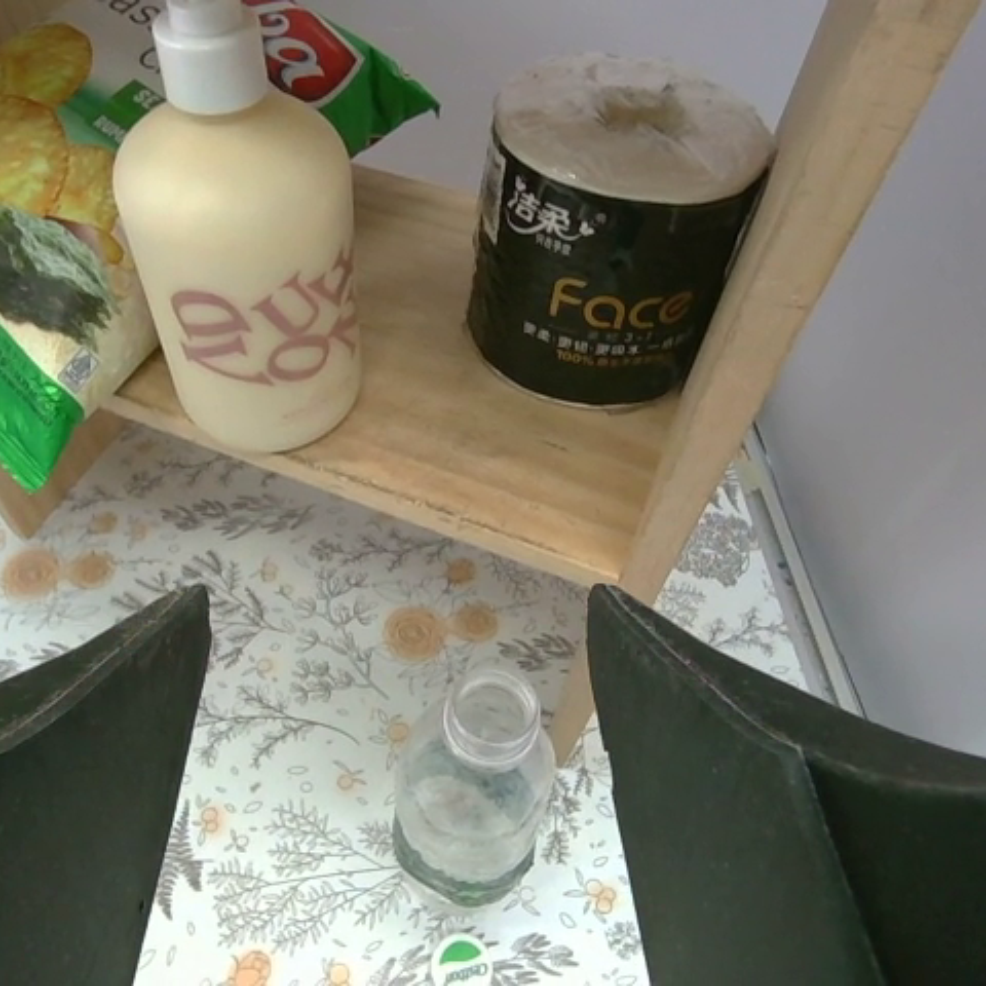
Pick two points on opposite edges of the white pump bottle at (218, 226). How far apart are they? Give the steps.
True size ≈ 7.3 cm
Edge pixels: (127, 232), (352, 218)
Size in pixels = sqrt((352 - 127)^2 + (232 - 218)^2) = 225 px
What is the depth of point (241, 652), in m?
0.511
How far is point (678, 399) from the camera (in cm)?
34.9
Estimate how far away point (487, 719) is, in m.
0.262
